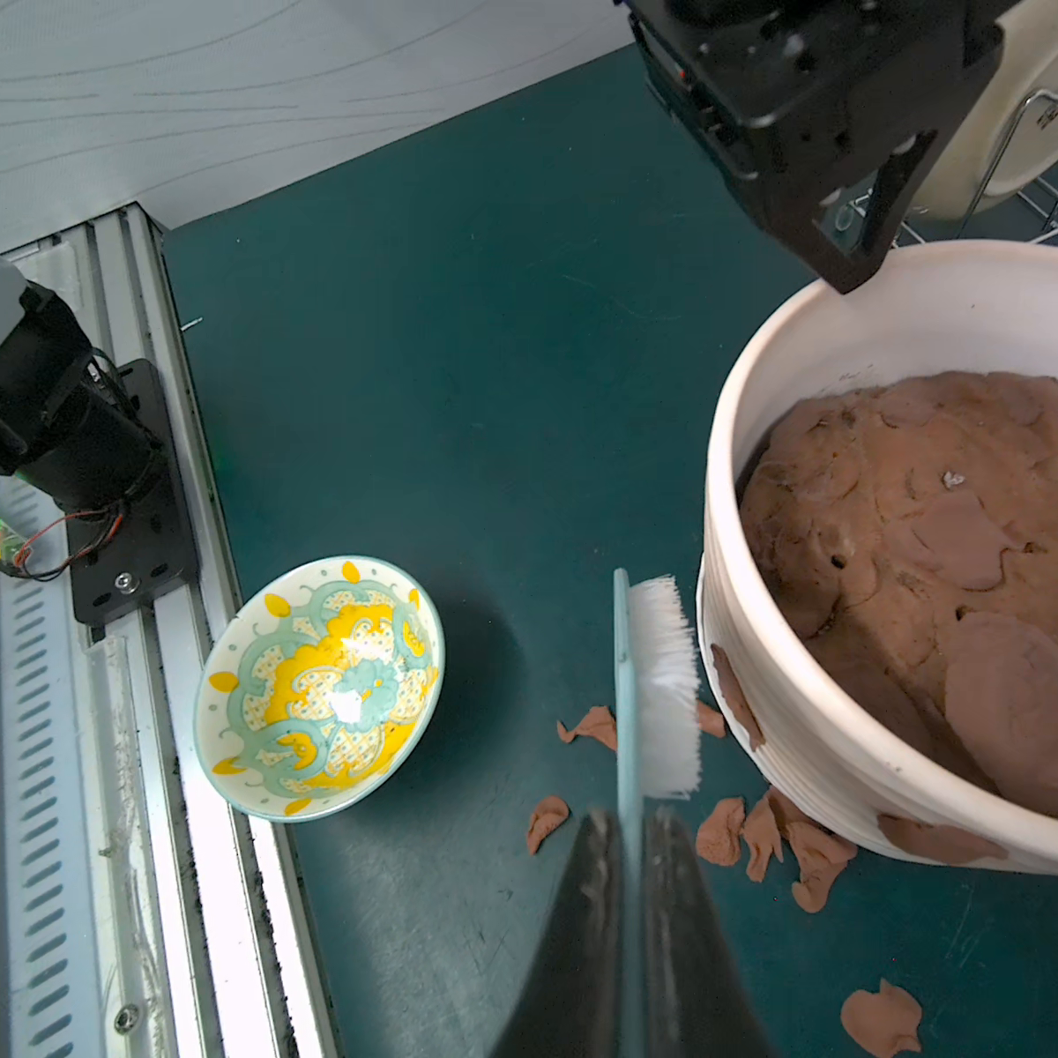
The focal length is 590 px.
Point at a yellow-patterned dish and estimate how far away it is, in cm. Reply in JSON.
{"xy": [321, 685], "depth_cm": 33.4}
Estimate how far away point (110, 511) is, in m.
0.396
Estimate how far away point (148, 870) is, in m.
0.309
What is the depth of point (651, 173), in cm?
56.1
